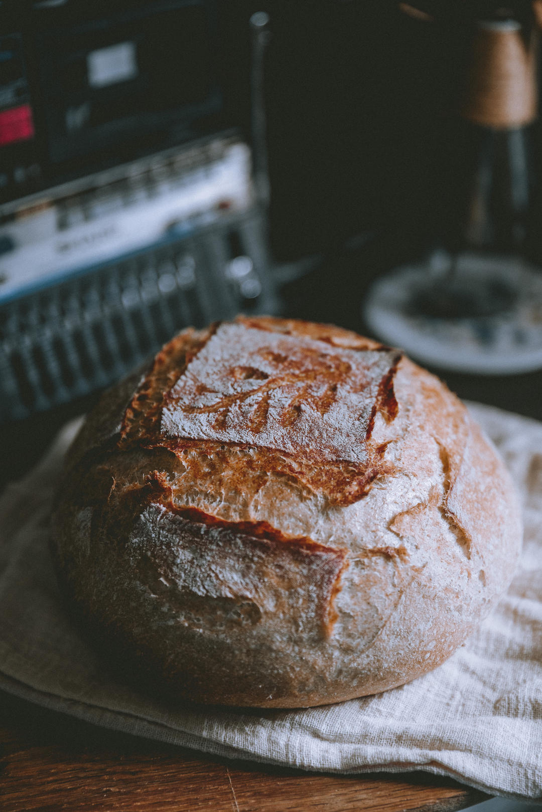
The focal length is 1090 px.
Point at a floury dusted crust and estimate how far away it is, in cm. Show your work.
Pixel: (283, 519)
Opposite edges: (55, 522), (517, 516)
Size in the image = √((517 - 55)² + (522 - 516)²) = 462 px
Physical size ≈ 22.5 cm
Distance = focal length · physical size / size in the image = 1090 · 22.5 / 462 = 53.1 cm
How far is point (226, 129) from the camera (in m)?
0.71
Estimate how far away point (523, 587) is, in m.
0.58
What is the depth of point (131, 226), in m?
0.69
